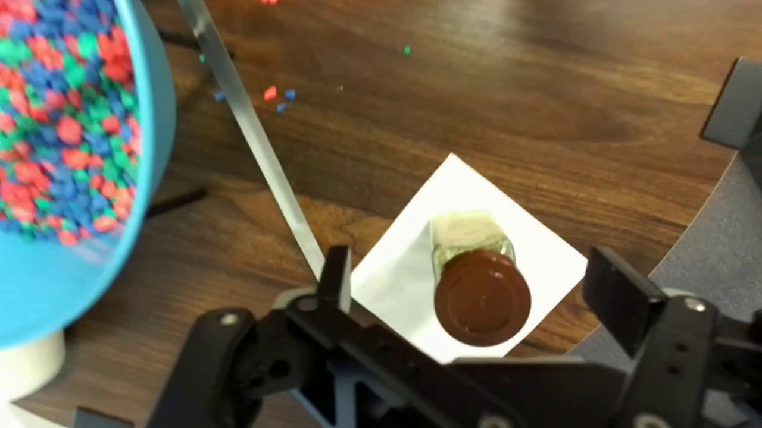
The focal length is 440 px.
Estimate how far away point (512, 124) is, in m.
0.282
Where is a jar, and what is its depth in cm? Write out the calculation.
Position in the image: (483, 299)
Edge pixels: (437, 280), (522, 276)
Apparent size = sqrt((522 - 437)**2 + (280 - 276)**2) = 85 px
Actual size ~ 3.8 cm
Depth = focal length * actual size / apparent size = 440 * 3.8 / 85 = 19.7 cm
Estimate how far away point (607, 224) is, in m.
0.291
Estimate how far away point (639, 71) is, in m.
0.268
